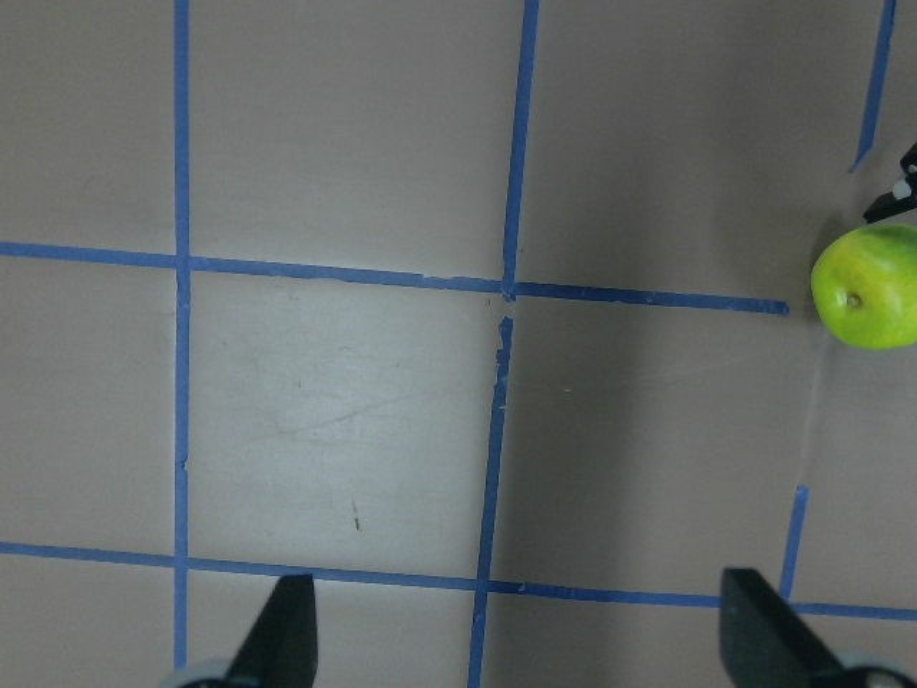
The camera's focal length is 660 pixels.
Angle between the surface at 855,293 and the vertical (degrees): 33 degrees
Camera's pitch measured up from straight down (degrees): 10 degrees
